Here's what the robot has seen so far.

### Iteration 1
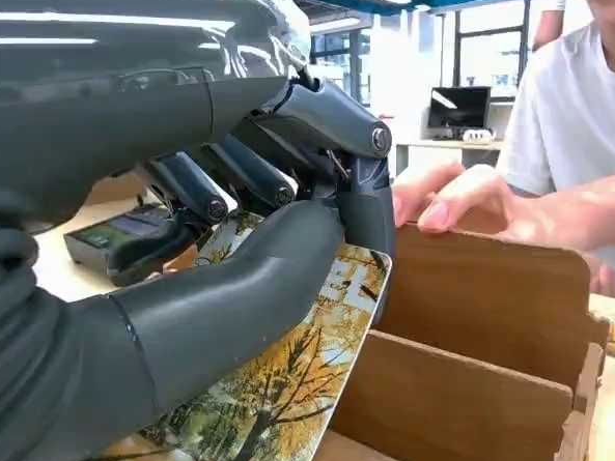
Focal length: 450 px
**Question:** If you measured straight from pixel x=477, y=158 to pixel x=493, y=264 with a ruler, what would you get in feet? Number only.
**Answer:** 8.0

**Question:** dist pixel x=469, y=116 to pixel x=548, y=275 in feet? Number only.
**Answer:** 8.9

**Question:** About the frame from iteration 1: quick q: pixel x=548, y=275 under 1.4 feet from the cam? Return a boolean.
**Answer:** true

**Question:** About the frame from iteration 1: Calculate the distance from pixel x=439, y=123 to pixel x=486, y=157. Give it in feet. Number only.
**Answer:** 1.8


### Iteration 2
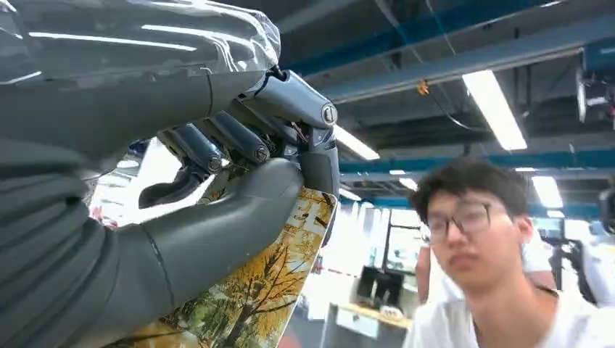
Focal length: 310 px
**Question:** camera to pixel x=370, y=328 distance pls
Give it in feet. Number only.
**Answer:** 7.6

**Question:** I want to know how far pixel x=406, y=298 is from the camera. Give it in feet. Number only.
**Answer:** 8.1

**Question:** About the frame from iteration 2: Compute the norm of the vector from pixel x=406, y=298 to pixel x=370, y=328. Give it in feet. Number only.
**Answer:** 1.3

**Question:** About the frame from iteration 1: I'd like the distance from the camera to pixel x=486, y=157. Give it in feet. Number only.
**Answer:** 7.9

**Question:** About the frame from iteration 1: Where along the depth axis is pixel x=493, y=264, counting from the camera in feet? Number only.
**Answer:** 0.7

